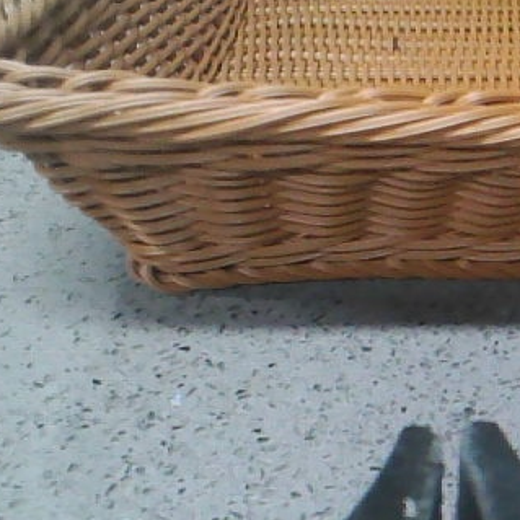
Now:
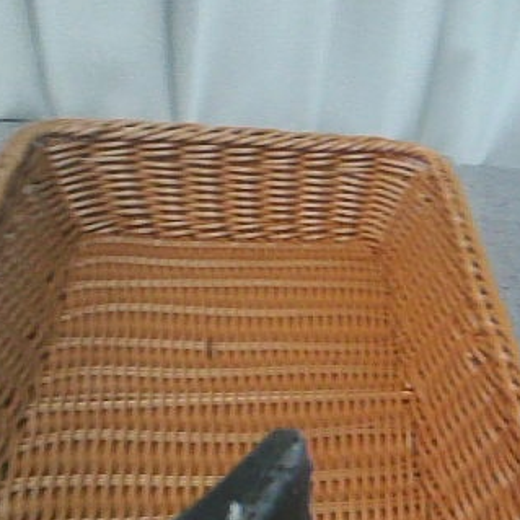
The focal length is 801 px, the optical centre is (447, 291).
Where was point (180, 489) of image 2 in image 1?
hidden
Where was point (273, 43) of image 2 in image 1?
out of view
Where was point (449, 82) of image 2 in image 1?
out of view
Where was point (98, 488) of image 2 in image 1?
hidden
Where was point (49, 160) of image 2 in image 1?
out of view
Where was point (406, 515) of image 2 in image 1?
out of view
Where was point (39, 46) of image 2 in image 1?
out of view
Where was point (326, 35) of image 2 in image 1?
out of view
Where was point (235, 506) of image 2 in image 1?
on the gripper
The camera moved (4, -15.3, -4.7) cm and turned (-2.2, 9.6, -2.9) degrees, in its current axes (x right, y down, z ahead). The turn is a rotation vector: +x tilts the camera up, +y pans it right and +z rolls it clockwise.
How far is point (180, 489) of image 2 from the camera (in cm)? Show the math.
Match in image 1: hidden, so can't triangulate
Depth: about 32.6 cm
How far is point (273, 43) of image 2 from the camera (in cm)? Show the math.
Match in image 1: out of view, so can't triangulate
Depth: about 55.0 cm
